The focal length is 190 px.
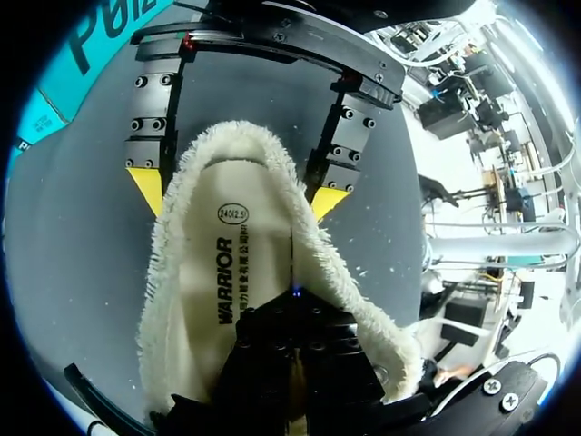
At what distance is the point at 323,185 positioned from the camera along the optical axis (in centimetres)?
9.4

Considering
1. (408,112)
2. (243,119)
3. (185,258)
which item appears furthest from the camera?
(408,112)

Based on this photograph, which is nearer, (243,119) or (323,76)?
(243,119)

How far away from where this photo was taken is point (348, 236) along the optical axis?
0.155 meters

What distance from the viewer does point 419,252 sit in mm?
200

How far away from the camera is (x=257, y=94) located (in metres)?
0.135

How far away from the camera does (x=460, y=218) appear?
1.269 m

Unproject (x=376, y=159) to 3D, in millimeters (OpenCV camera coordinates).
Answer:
(83, -66, 179)

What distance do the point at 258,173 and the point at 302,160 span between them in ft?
0.186

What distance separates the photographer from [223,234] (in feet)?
0.307

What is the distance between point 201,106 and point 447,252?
3.335 feet

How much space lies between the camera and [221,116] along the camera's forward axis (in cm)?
12.2

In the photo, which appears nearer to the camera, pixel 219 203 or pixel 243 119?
pixel 219 203

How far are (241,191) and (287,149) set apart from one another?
0.063 metres

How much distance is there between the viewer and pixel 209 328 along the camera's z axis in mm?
86

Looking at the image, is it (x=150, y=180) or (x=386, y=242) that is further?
(x=386, y=242)

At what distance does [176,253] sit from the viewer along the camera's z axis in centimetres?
6.6

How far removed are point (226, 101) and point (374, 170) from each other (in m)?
0.151

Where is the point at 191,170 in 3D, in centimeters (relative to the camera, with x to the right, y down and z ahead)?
(-4.6, -2.3, 7.3)

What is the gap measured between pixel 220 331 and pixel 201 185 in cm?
7.9

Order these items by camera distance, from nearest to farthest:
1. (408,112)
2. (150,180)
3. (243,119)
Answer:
(150,180)
(243,119)
(408,112)

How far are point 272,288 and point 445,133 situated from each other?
2.365 meters

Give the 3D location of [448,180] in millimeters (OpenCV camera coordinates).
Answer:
(1861, -523, 1744)
